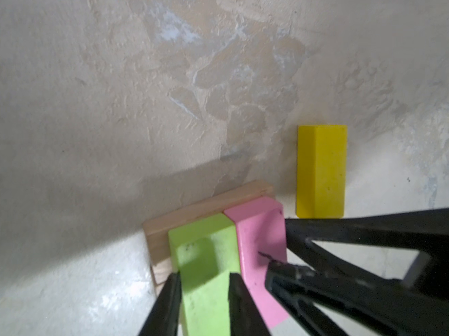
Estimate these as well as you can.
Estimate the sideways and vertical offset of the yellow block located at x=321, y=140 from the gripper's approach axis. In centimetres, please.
right by 7.6 cm, up by 2.0 cm

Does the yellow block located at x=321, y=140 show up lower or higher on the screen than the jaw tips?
higher

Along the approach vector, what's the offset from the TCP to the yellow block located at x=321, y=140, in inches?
2.6 in

